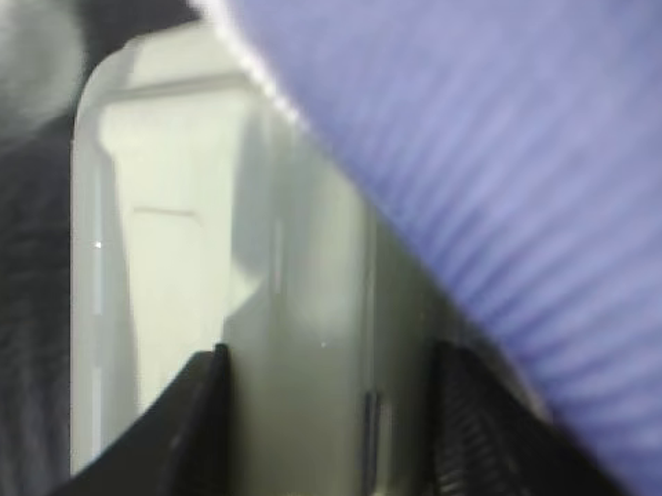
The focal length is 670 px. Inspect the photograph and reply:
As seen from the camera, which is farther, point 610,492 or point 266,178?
point 266,178

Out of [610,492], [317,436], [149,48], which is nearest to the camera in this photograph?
[610,492]

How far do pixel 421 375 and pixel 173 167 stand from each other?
0.189 feet

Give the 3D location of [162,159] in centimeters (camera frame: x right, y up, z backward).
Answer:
(-3.1, 1.6, -12.5)

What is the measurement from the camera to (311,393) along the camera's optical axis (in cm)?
10.0

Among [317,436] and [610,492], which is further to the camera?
[317,436]

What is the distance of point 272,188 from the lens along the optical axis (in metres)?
0.103

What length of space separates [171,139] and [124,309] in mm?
38

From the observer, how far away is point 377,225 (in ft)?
0.311

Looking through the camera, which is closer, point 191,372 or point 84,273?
point 191,372

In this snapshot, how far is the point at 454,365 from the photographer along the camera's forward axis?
0.105 meters

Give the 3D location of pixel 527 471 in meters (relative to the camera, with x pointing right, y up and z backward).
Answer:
(0.023, -0.026, -0.078)

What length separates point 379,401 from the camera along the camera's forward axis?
9.8 cm

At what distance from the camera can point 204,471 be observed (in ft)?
0.308

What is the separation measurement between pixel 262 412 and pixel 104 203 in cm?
6.1

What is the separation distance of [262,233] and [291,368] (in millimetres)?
21

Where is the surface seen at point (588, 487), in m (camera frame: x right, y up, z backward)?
(0.029, -0.027, -0.076)

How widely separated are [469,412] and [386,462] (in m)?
0.015

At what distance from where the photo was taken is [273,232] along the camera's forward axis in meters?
0.103

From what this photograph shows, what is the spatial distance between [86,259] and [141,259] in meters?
0.020

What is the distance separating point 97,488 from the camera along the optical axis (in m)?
0.075

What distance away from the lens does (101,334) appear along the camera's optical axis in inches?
5.60

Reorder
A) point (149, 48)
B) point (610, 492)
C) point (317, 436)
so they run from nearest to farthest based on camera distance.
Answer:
point (610, 492) → point (317, 436) → point (149, 48)
